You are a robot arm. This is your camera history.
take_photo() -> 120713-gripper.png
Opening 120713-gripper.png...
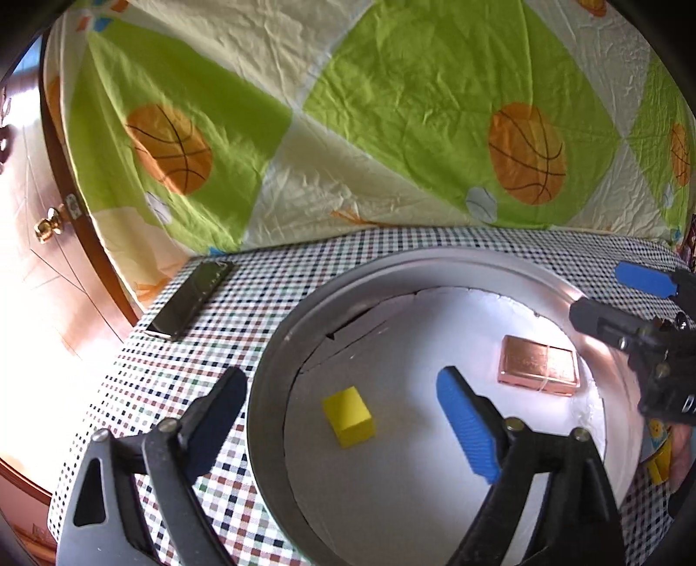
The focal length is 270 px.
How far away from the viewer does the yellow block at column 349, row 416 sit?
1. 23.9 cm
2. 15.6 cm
2
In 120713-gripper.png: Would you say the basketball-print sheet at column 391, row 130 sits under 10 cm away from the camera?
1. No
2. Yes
1
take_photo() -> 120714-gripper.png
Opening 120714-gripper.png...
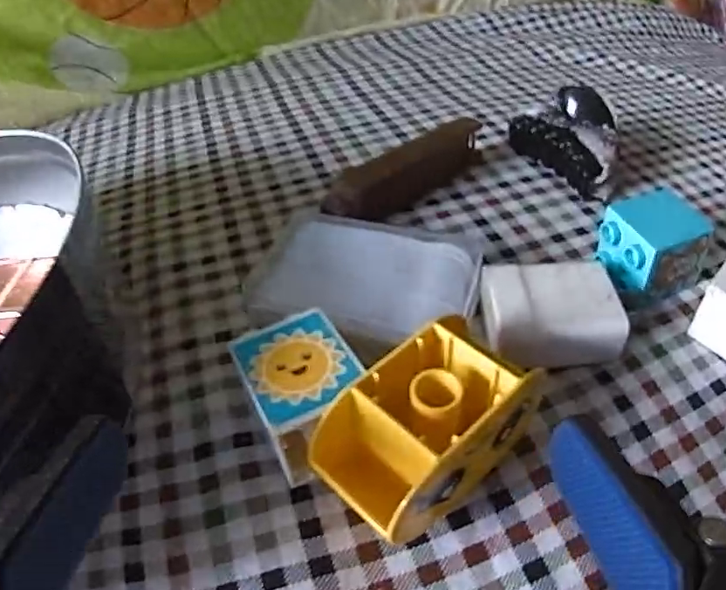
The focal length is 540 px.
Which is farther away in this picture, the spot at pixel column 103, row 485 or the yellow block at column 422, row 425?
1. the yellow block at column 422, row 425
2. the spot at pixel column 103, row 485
1
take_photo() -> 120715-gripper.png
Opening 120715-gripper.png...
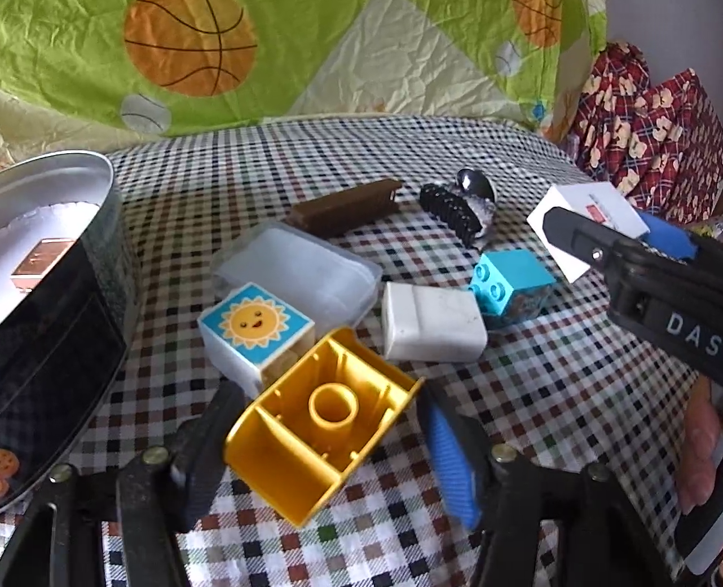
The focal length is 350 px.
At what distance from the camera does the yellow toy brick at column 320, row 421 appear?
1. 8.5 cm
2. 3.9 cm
1
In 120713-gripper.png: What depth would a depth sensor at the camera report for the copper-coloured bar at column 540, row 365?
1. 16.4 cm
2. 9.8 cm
1
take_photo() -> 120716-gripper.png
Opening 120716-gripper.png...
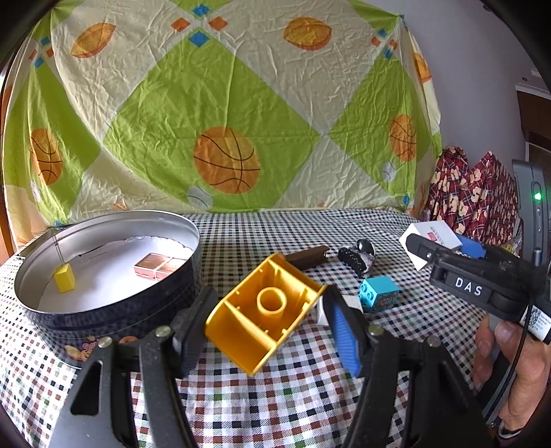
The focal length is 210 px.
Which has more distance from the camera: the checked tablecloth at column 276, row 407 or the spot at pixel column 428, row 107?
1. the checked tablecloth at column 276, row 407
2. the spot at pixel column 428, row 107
2
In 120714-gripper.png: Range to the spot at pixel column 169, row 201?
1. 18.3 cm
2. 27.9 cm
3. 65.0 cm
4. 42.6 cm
2
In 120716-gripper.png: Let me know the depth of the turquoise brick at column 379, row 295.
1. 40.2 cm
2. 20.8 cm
2
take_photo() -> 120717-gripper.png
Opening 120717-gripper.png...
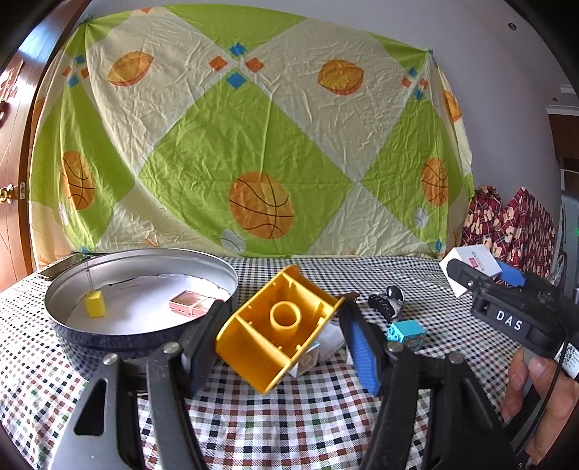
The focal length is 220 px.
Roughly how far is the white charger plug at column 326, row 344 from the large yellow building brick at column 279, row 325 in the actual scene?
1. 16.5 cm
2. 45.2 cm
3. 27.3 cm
1
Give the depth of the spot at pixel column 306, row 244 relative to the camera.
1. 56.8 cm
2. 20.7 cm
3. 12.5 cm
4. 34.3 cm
1
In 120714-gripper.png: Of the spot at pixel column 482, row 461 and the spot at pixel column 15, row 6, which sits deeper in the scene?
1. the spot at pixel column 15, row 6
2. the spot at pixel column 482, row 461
1
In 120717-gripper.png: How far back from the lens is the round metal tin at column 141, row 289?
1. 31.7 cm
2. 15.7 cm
1
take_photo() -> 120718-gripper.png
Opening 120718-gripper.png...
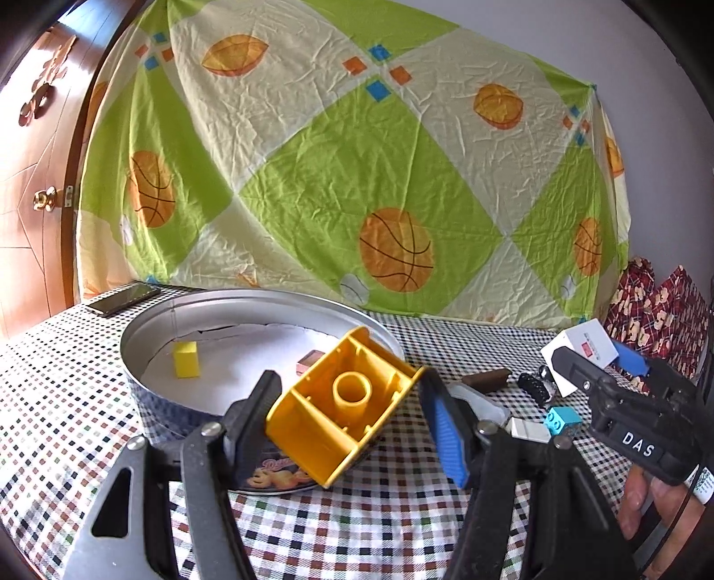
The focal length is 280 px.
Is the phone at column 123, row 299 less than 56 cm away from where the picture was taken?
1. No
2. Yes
2
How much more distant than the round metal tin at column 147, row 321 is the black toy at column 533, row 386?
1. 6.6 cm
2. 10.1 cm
1
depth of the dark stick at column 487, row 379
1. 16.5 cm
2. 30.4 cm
2
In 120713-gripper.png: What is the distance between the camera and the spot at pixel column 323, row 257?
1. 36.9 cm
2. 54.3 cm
1
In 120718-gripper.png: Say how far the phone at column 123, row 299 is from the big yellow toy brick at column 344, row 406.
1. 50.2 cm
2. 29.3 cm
1
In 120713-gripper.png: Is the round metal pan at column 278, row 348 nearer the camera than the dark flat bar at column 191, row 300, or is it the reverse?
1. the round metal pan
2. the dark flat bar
1
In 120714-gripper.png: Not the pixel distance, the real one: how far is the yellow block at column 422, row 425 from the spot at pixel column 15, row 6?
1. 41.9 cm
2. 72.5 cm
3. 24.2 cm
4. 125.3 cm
1
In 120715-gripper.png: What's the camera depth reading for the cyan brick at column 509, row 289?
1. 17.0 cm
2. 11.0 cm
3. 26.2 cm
1
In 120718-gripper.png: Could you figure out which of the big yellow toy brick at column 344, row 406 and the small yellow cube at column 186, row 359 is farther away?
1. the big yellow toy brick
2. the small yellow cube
2
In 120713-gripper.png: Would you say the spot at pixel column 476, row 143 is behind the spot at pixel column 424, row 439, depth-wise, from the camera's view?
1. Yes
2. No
1
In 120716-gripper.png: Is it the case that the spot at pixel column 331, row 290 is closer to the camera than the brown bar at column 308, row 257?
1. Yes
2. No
1
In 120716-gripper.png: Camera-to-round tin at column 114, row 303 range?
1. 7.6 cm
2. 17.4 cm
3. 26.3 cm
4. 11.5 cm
4
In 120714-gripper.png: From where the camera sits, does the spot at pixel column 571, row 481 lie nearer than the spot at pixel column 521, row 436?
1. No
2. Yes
2
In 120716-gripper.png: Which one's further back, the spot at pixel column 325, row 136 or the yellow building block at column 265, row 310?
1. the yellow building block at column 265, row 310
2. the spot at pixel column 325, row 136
2
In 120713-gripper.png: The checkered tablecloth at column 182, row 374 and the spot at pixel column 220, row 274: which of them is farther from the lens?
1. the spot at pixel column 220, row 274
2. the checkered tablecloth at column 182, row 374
1
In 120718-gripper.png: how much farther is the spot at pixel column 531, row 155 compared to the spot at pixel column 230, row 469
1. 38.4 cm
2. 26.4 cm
1
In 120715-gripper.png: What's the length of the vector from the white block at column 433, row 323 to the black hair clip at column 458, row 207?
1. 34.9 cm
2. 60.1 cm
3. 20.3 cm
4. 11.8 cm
4
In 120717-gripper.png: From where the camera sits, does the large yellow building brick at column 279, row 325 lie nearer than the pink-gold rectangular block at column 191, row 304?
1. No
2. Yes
2
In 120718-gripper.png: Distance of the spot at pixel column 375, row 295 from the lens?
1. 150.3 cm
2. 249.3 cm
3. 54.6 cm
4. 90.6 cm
3
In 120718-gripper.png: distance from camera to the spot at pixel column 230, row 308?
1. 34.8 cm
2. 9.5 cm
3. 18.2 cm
1
